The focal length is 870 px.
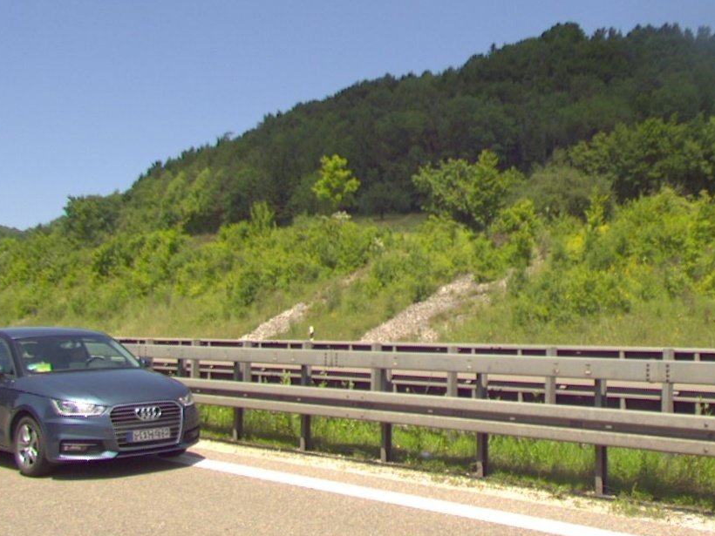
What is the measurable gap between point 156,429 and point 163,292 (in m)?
53.7

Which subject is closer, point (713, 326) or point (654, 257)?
point (713, 326)

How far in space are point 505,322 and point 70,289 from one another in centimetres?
4956

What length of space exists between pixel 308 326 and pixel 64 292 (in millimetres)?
37657

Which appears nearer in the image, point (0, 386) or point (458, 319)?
point (0, 386)

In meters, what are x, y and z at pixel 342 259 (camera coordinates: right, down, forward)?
(-0.88, -0.50, 53.52)

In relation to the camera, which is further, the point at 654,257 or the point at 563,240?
the point at 563,240

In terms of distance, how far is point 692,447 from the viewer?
6523 mm

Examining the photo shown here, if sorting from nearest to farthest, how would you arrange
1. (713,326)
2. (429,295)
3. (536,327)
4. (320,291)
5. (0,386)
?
(0,386)
(713,326)
(536,327)
(429,295)
(320,291)

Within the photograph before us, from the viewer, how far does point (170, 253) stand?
66.4 m

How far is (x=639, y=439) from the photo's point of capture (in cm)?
680

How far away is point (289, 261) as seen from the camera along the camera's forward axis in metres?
55.0

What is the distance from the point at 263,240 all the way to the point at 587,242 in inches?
1132

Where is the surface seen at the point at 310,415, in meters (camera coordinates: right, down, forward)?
(-0.51, 1.60, 9.66)

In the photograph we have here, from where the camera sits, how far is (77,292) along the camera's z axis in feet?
245

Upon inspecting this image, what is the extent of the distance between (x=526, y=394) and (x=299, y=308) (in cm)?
4119

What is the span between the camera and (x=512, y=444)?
912 centimetres

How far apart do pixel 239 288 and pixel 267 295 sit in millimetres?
1814

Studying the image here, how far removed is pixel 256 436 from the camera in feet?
36.9

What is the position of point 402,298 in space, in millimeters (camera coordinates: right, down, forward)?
(2377, 1568, 45013)

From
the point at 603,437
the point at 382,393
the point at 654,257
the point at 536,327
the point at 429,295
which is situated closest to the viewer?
the point at 603,437

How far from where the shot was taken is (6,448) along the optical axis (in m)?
8.76

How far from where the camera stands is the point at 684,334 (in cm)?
3039
